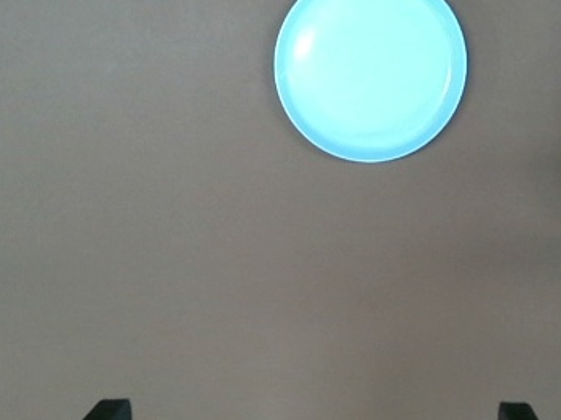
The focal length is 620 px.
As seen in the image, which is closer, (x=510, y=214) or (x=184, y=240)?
(x=510, y=214)

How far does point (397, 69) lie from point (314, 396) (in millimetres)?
365

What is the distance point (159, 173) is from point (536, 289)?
414mm

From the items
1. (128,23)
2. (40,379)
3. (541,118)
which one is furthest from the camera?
(40,379)

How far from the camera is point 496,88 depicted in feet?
1.946

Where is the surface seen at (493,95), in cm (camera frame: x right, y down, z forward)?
(21.1, -11.5, 59.5)

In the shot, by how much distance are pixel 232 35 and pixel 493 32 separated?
256mm

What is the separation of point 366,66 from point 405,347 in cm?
30.1

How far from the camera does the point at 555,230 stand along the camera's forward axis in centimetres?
61.3

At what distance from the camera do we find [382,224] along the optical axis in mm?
638

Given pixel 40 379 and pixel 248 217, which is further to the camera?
pixel 40 379

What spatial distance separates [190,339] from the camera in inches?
27.34

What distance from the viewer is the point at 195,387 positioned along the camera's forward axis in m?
0.706

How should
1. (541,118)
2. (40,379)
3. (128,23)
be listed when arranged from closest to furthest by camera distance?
1. (541,118)
2. (128,23)
3. (40,379)

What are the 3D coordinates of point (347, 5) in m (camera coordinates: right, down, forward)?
(0.065, -0.197, 0.589)

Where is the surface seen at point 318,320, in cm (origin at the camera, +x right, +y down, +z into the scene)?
(4.2, 11.9, 66.9)

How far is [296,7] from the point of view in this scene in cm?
58.9

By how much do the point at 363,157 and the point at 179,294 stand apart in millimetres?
250

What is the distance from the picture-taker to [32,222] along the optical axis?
691 mm

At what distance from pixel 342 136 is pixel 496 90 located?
0.159 m

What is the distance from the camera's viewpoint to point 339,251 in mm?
650

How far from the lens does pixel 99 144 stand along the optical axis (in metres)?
0.663
